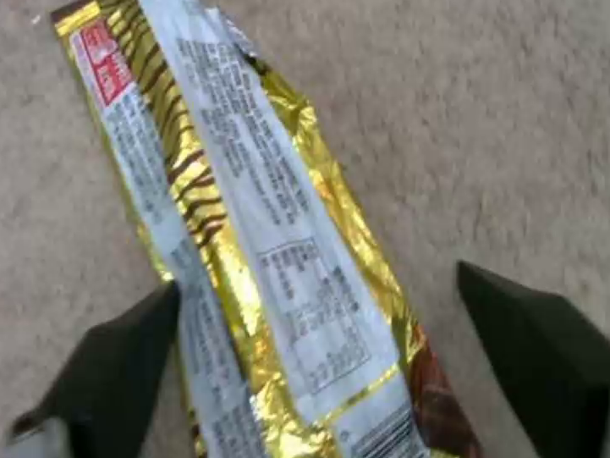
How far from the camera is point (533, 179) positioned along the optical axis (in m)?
0.139

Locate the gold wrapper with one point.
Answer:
(264,286)

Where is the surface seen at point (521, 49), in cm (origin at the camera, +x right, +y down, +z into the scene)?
(7.9, -4.9, 15.7)

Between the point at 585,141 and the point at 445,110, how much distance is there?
0.048m

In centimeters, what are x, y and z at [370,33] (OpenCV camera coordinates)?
(2.4, -5.3, 15.4)

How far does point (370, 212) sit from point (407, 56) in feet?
0.158

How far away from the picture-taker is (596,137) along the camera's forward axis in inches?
5.74

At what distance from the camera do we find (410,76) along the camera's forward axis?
15.0 centimetres

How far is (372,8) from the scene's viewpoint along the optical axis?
0.519ft

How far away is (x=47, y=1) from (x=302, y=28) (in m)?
0.096

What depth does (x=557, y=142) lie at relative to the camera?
144mm

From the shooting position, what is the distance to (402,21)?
157 millimetres

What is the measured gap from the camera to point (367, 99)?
0.480 ft

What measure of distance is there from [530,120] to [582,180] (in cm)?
2.2

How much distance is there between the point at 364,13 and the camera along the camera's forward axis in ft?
0.515
